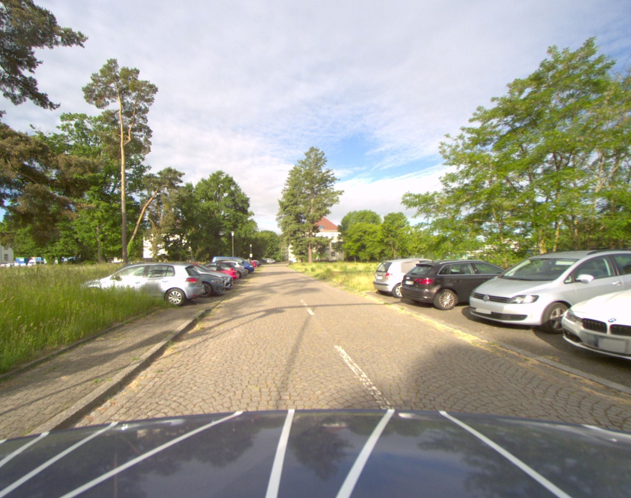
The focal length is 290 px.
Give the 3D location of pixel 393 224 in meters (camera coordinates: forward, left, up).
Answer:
(64.76, -16.37, 5.05)

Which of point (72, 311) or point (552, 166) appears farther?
point (552, 166)

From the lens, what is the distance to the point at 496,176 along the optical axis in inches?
516

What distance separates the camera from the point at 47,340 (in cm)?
455

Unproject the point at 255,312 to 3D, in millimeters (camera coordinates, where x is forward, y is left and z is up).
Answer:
(9080, 1933, -2017)

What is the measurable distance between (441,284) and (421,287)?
591mm

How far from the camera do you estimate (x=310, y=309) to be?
9.77 m

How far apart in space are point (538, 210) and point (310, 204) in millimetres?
63333

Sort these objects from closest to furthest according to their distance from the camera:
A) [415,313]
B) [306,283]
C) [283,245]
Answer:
[415,313] → [306,283] → [283,245]

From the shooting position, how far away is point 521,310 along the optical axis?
20.6 feet

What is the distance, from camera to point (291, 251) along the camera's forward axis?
3015 inches

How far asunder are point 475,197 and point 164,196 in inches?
2065

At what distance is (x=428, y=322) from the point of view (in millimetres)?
8161

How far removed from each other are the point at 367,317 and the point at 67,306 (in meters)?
7.18

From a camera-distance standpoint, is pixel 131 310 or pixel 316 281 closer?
pixel 131 310

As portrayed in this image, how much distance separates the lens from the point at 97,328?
17.9ft

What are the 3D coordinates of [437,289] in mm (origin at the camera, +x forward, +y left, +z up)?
(8731, -3465, -1172)

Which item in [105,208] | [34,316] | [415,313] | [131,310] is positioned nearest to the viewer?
[34,316]

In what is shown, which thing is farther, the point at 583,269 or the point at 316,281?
the point at 316,281

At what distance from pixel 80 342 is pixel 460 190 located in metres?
15.6

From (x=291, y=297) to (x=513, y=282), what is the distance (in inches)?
306

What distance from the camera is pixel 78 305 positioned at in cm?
581

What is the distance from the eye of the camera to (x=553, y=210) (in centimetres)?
1303
